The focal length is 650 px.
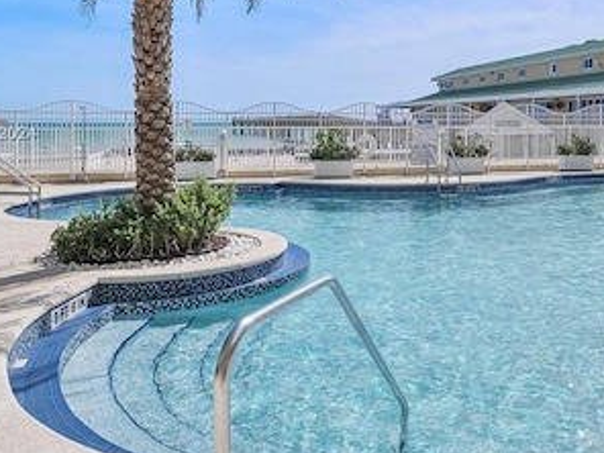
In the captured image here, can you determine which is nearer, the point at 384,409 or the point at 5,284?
the point at 384,409

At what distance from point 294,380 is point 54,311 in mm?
2143

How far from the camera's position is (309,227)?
449 inches

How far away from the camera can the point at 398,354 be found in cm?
558

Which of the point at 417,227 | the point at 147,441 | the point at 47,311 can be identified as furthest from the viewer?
the point at 417,227

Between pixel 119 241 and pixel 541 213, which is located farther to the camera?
pixel 541 213

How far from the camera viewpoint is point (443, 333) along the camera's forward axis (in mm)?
5992

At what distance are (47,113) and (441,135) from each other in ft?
31.7

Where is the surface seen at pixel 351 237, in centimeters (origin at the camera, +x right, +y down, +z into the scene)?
(82, 16, 1042)

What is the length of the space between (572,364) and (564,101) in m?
26.0

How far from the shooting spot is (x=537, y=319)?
6.15 meters

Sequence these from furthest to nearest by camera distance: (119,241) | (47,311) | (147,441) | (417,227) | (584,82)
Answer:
(584,82) → (417,227) → (119,241) → (47,311) → (147,441)

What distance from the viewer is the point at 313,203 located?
46.4ft

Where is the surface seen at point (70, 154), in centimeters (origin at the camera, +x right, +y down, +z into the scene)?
(-553, -188, 1730)

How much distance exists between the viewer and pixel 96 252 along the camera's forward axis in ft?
24.3

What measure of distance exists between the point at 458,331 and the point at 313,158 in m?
11.0

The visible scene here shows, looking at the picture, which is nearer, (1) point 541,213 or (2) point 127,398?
(2) point 127,398

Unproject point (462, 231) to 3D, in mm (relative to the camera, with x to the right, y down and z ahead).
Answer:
(2651, 93, 10587)

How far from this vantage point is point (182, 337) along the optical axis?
20.5 ft

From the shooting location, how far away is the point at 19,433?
12.0 feet

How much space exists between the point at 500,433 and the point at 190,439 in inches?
74.3

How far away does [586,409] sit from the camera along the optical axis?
432 centimetres

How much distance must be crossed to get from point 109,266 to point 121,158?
35.3ft
